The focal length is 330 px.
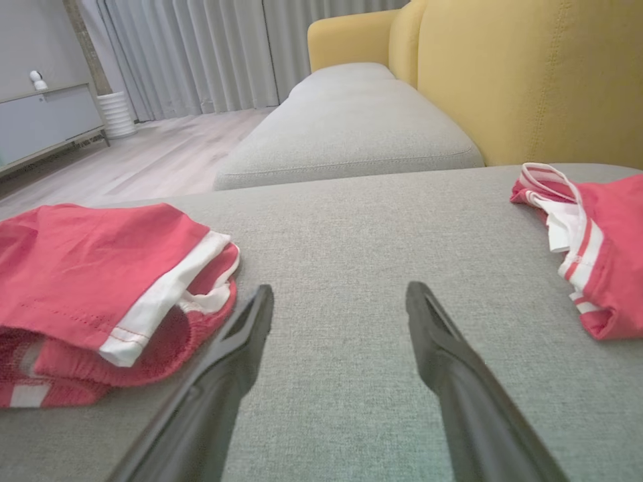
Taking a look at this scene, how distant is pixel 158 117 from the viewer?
151.67 inches

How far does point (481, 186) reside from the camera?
36.8 cm

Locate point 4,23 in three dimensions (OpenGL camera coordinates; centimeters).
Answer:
(-223.2, 153.9, -237.6)

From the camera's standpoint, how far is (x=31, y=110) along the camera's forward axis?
2235mm

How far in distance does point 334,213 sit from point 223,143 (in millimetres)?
2334

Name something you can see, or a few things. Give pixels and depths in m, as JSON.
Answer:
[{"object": "garment", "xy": [67, 280], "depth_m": 0.193}, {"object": "yellow backrest", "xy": [575, 74], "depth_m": 0.485}]

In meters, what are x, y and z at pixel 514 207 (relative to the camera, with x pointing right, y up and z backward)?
(0.186, 0.032, -0.311)

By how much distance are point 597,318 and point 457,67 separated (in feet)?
2.953

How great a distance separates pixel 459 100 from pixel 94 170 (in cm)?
235.7

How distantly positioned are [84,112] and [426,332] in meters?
3.414

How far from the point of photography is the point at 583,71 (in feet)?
1.577

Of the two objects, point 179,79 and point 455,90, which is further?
point 179,79

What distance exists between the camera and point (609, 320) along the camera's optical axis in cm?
16.6

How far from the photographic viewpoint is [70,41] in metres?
2.937

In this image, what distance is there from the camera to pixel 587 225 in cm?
20.7

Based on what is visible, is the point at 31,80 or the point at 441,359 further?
the point at 31,80

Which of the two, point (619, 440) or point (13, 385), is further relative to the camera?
point (13, 385)

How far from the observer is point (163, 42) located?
3.476 m
